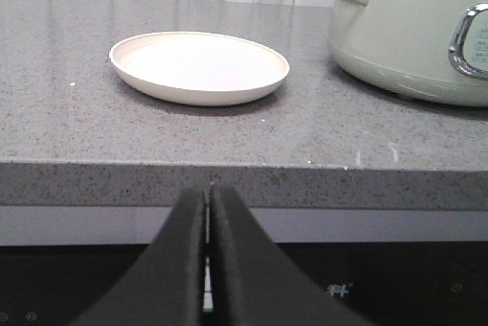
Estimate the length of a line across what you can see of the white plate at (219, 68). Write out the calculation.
Real size ≈ 18.8 cm
Endpoints: (115, 68), (289, 68)
Apparent size = 289 - 115 = 174 px
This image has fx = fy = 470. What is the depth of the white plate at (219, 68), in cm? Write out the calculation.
Distance from the camera = focal length · real size / apparent size = 470 · 18.8 / 174 = 50.8 cm
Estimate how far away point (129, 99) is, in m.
0.470
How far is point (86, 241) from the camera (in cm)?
39.6
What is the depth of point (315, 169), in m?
0.380
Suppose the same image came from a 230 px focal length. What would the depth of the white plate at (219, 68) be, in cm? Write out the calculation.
Distance from the camera = focal length · real size / apparent size = 230 · 18.8 / 174 = 24.9 cm
